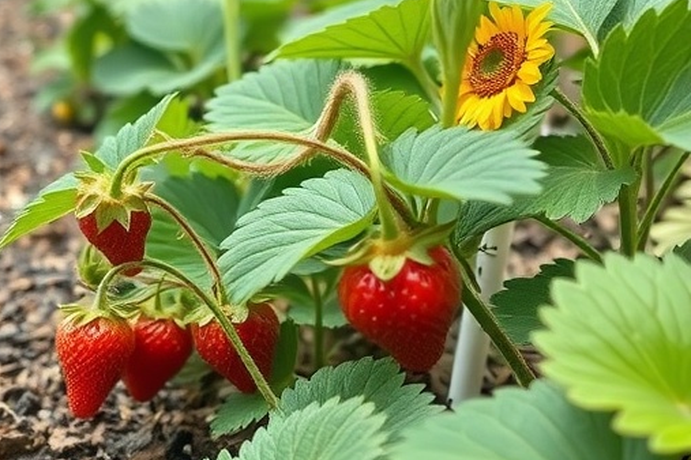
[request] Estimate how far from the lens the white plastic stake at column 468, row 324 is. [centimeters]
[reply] 62.8 cm
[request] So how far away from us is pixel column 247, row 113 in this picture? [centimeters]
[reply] 62.2 cm
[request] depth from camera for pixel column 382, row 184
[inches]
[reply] 20.6 in
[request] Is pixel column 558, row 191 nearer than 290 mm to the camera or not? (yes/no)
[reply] No
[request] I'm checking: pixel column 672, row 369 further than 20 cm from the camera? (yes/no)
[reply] Yes
